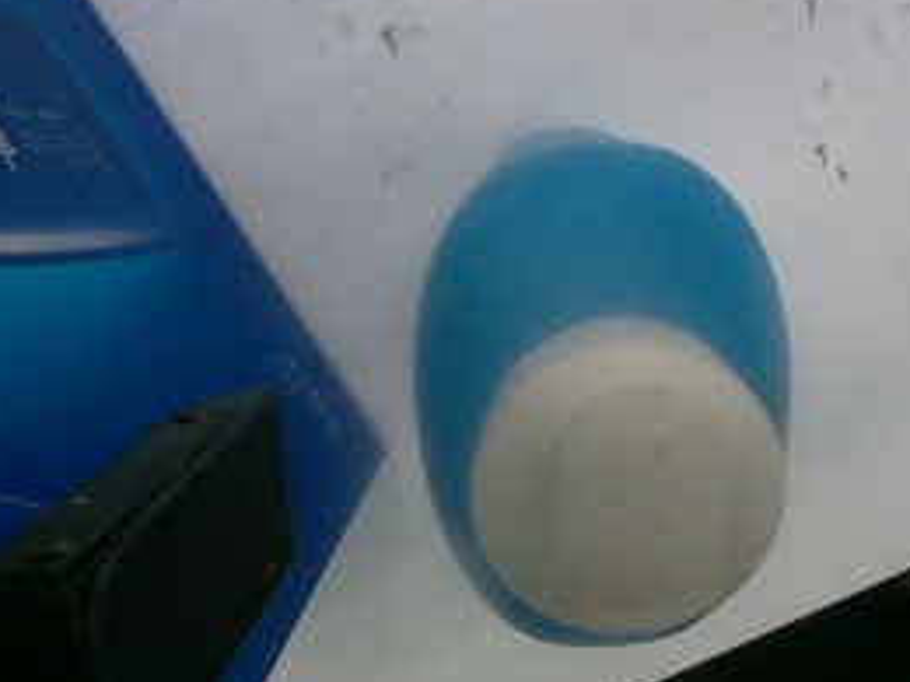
**Question:** the white cap how wide
Give it in millimetres. No need to be exact.
**Answer:** 30 mm

**Question:** What distance separates the white cap from the camera in millimetres? No need to be exact.
**Answer:** 67 mm

